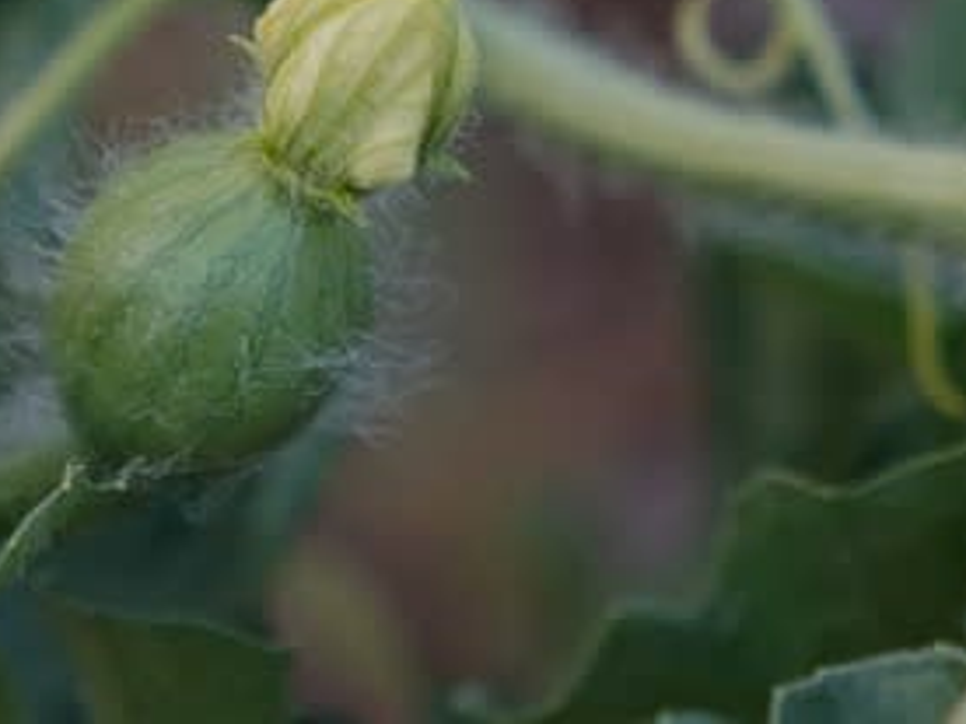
Measured across, the young green melon fruit comes to 2.0 cm.
The yellow flower bud @ (362, 71) and the young green melon fruit @ (204, 306) are 1.9 cm apart.
